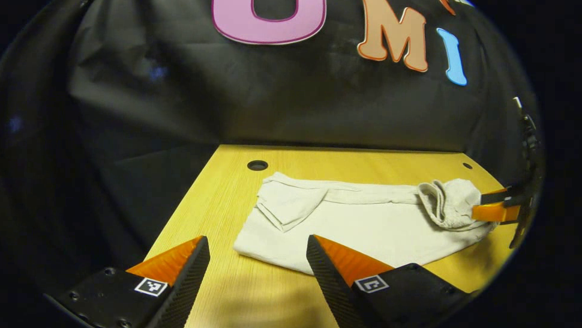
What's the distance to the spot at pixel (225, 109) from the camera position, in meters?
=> 0.484 meters.
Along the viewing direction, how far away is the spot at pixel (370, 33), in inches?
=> 15.3 inches.
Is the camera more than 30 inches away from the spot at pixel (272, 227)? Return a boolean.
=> False
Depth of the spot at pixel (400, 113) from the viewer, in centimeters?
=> 56.3 centimeters.
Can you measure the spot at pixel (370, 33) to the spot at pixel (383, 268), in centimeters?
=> 59.2 centimeters.
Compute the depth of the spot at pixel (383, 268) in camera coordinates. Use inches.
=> 3.6 inches.
